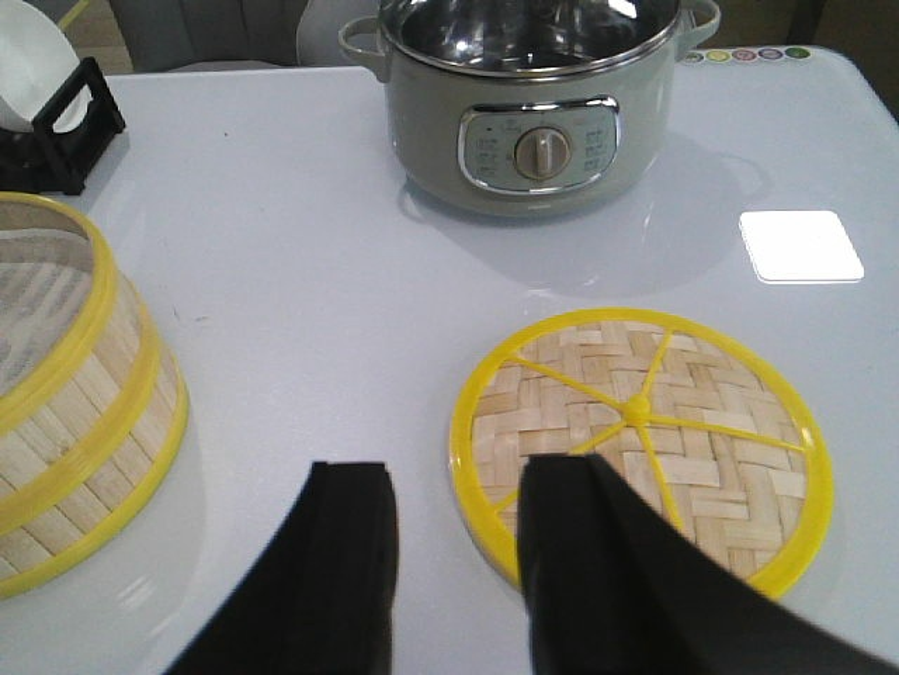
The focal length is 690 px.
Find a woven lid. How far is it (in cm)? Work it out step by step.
Position in the image: (638, 436)
Edge pixels: (450, 440), (830, 459)
Apparent span = √((830 - 450)² + (459 - 440)²) = 380 px
Physical span ≈ 22.1 cm
Depth = focal length × physical span / apparent span = 690 × 22.1 / 380 = 40.1 cm
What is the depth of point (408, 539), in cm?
40.6
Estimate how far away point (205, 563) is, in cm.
40.1
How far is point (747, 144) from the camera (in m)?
0.649
